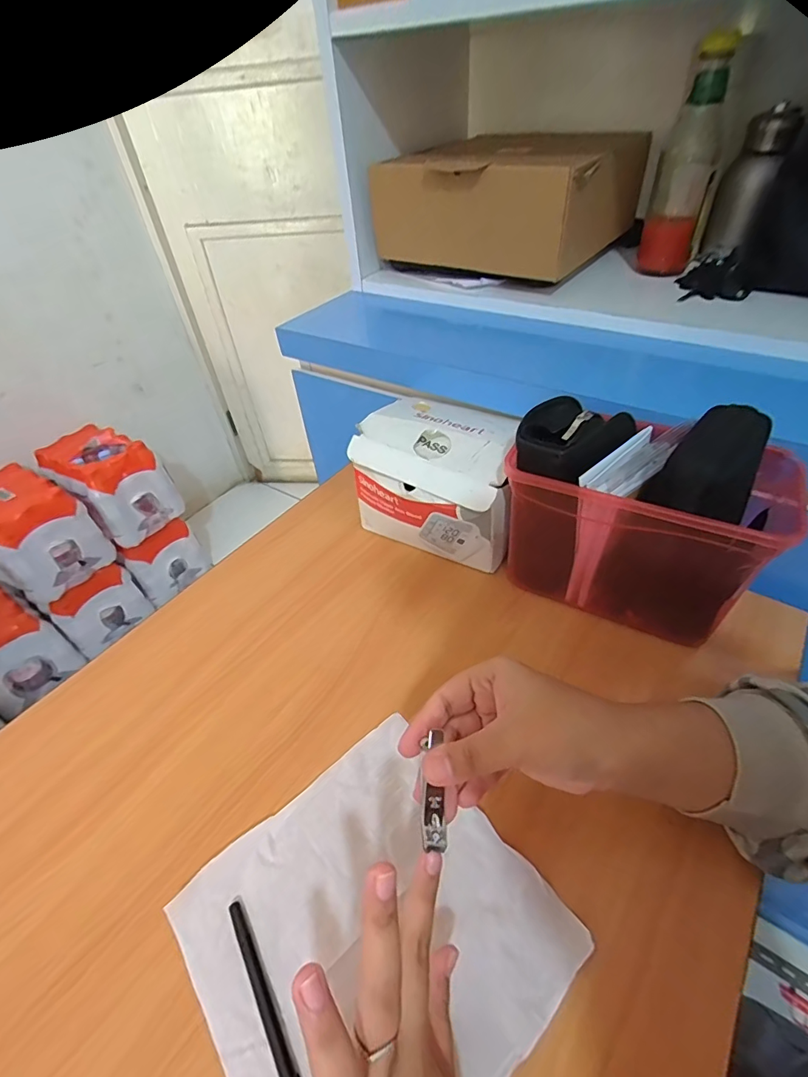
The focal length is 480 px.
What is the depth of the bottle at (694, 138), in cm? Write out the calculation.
Edge pixels: (722, 29), (659, 277)
Physical size ≈ 31.1 cm
Size in pixels = √((722 - 659)² + (277 - 29)²) = 256 px
Depth = focal length × physical size / size in pixels = 480 × 31.1 / 256 = 58.3 cm
